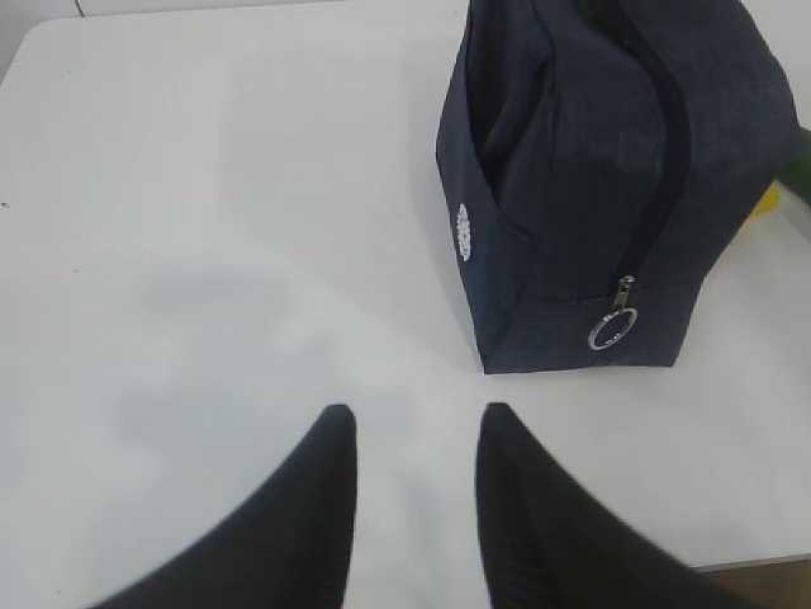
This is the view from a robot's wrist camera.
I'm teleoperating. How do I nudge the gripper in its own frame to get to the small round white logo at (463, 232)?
3.1 cm to the right / 3.4 cm down / 26.3 cm forward
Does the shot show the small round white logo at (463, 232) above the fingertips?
yes
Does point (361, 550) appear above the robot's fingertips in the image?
no
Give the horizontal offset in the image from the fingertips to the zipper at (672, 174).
11.2 cm to the right
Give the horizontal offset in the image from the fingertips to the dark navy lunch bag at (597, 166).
7.9 cm to the right
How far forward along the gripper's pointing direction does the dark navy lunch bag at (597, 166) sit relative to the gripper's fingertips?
16.7 cm
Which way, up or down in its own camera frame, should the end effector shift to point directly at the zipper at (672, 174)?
up
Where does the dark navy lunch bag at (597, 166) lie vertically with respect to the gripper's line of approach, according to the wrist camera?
2.4 cm up
